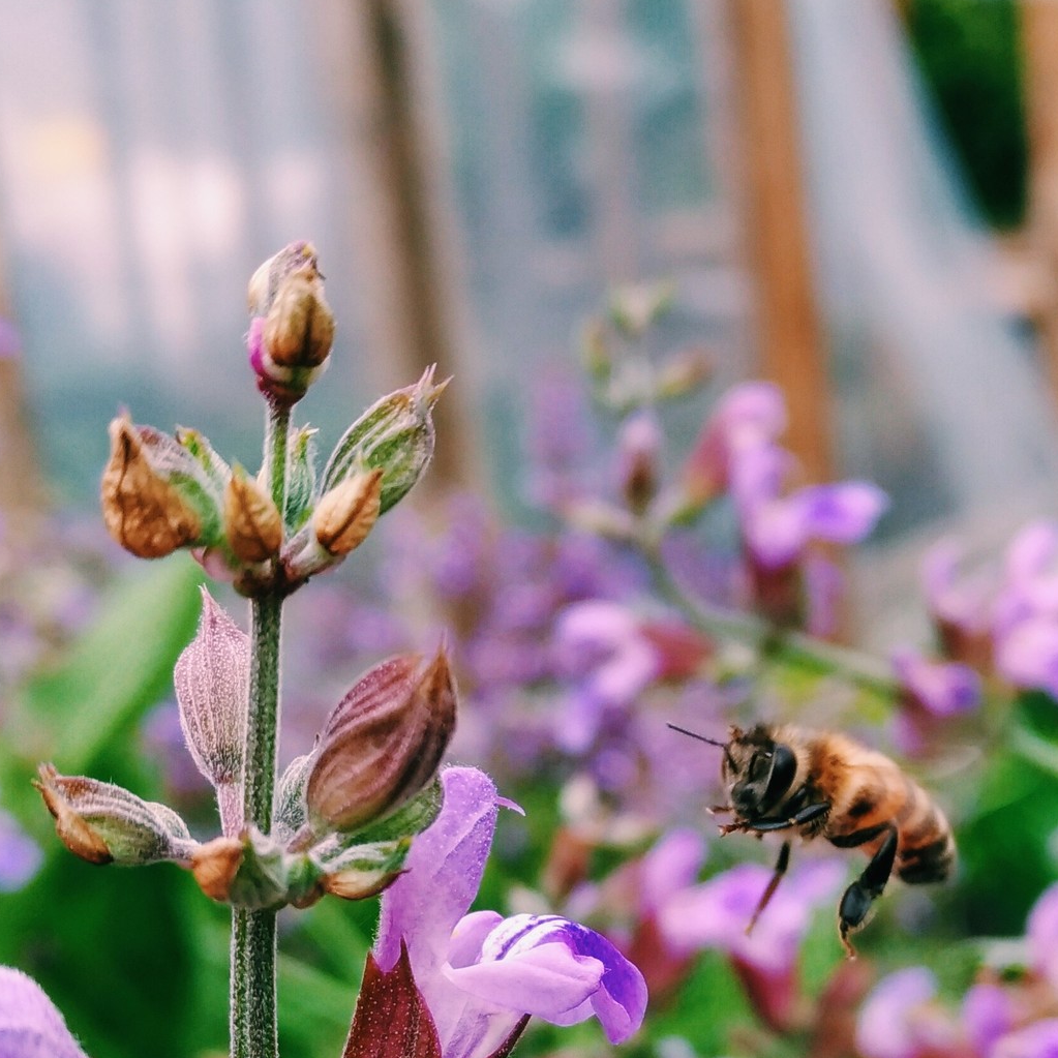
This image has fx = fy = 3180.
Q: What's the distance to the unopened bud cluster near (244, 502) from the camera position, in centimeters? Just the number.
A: 16.6
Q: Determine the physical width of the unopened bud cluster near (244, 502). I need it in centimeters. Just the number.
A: 1.8
